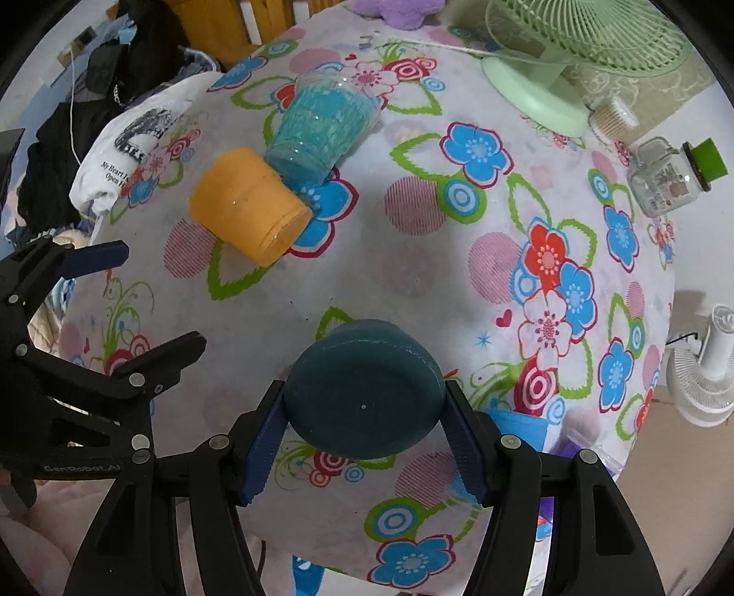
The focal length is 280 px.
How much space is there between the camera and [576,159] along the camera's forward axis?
0.791 feet

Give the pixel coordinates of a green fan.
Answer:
(568, 55)

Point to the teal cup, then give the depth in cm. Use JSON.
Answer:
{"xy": [364, 390], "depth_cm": 9.7}

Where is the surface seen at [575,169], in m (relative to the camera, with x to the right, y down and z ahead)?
(0.257, -0.176, 0.239)

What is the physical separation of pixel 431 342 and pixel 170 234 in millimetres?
251

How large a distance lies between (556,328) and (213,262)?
31.3 cm

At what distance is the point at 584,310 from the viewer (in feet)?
0.734

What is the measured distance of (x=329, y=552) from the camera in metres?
0.194

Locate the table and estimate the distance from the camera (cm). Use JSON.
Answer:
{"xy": [413, 284], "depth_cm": 21.7}

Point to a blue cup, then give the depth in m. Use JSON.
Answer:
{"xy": [520, 424], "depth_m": 0.165}

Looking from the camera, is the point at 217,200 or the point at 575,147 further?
the point at 575,147

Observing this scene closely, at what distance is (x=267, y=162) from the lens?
179 millimetres

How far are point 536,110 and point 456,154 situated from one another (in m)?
0.161

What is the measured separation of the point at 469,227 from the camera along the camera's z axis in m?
0.223

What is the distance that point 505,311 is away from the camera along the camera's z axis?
219 millimetres

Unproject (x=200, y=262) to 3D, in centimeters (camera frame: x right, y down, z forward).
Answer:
(-14.1, -4.4, 21.0)

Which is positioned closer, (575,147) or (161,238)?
(161,238)

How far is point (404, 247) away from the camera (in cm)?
21.9

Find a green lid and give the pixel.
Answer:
[709,160]

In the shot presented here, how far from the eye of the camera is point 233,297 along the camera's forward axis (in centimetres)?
21.0

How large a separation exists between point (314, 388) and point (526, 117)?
37.5cm

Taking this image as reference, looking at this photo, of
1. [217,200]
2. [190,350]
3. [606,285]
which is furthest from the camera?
[606,285]

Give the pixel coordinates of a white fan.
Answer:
(707, 371)
